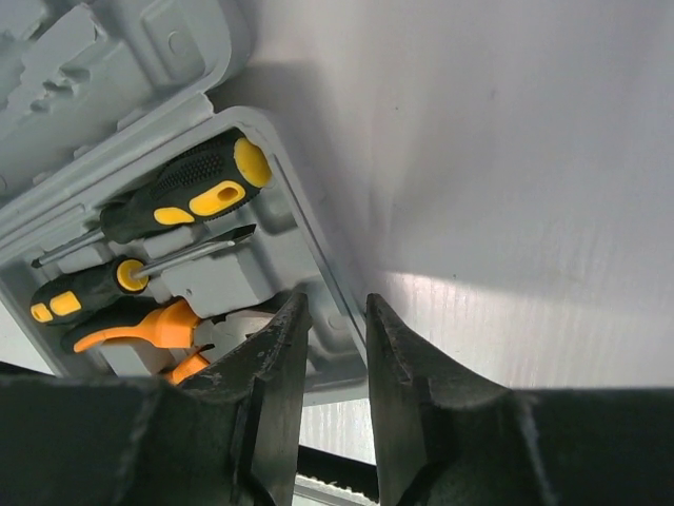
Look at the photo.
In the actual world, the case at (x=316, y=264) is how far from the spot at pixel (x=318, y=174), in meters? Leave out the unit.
0.035
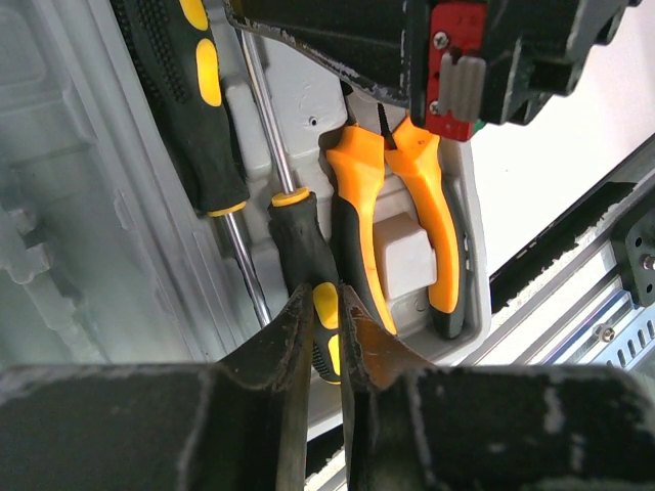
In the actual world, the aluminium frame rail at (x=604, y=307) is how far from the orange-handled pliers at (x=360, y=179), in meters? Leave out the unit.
0.216
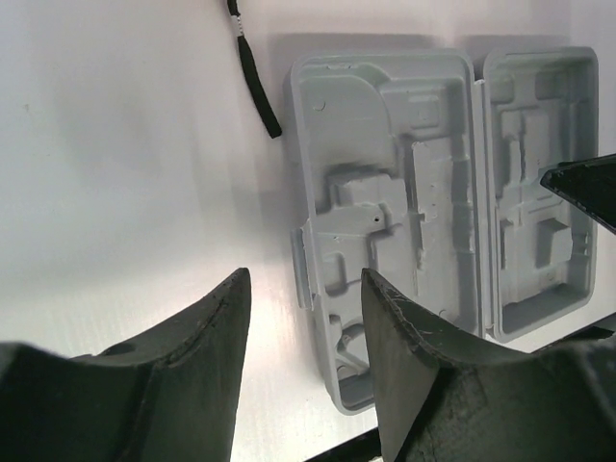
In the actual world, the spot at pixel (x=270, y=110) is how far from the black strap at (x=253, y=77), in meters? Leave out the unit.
0.018
